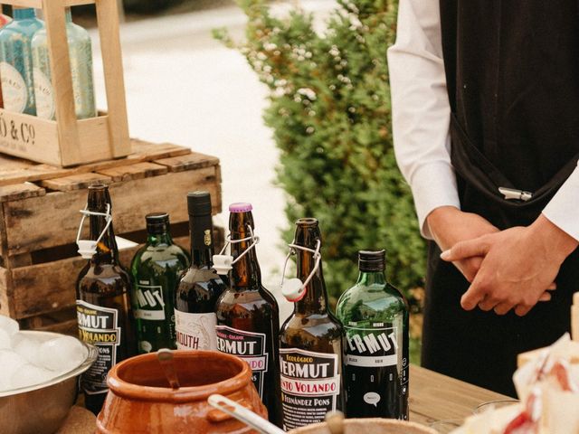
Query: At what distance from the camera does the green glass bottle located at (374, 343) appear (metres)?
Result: 1.81 m
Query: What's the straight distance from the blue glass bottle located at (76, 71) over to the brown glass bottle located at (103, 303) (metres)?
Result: 0.50 m
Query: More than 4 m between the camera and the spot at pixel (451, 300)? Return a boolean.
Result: false
